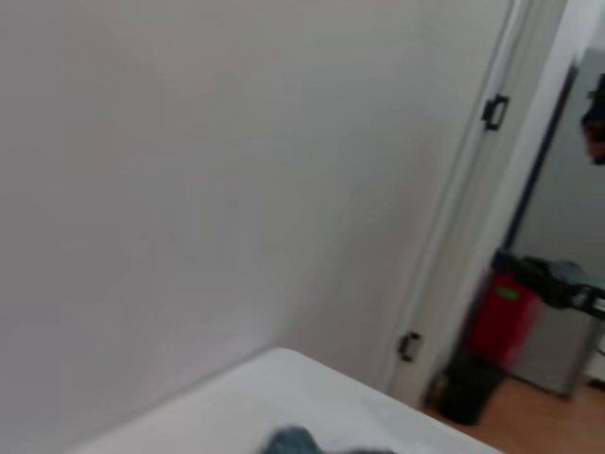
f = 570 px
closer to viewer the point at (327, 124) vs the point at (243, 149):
the point at (243, 149)
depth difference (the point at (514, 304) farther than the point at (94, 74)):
93 inches
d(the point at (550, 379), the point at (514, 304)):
25 inches
